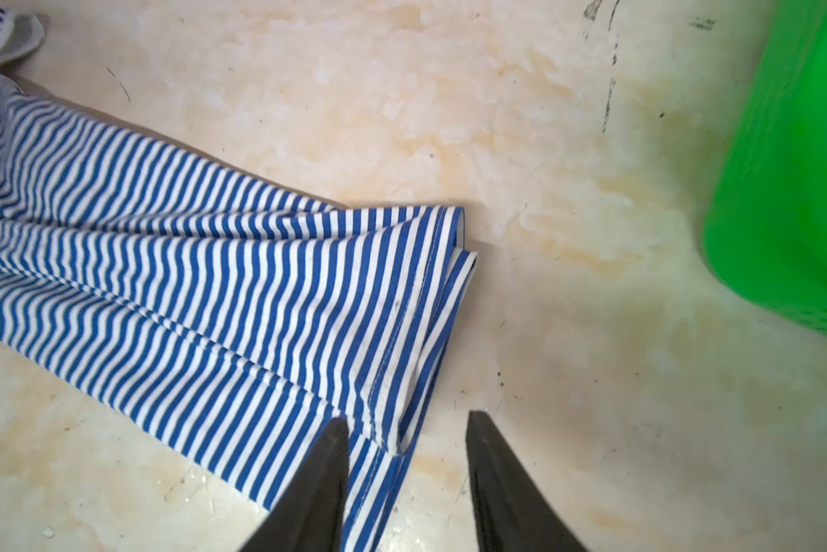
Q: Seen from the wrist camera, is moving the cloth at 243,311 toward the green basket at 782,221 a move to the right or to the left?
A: right
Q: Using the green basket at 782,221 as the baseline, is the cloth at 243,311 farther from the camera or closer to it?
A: farther
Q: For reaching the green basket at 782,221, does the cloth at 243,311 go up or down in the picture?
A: up
